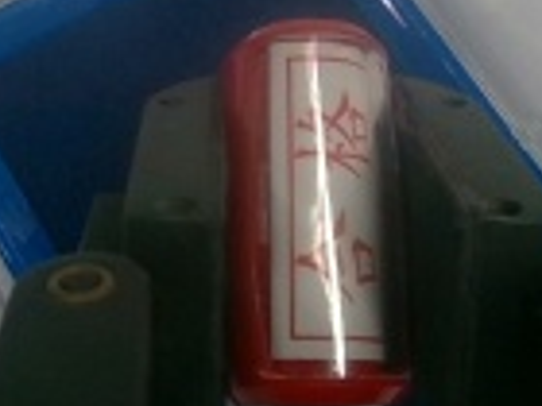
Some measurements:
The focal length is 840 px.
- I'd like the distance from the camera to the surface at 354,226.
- I'd say 8.7 cm.
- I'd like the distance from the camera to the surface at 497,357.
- I'd say 7.7 cm.
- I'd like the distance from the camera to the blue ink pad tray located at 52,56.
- I'd say 13.7 cm.
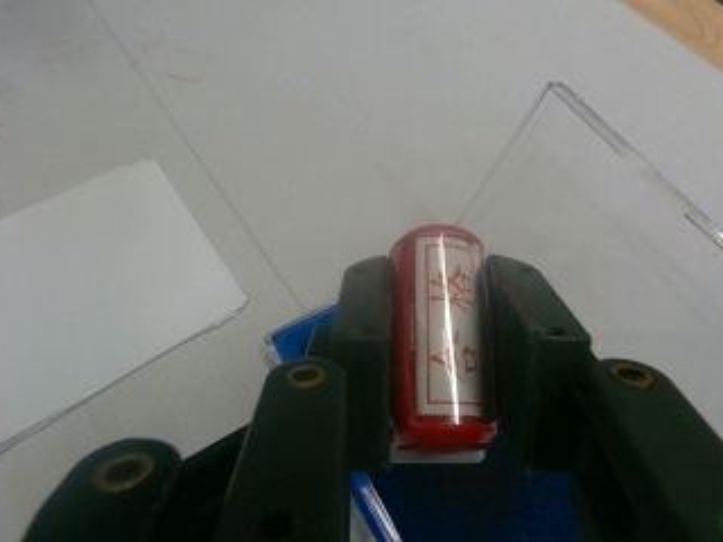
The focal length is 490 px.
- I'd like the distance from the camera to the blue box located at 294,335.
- I'd say 19.4 cm.
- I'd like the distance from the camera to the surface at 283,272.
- I'd say 22.7 cm.
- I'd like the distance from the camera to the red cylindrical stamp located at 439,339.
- I'd say 8.5 cm.
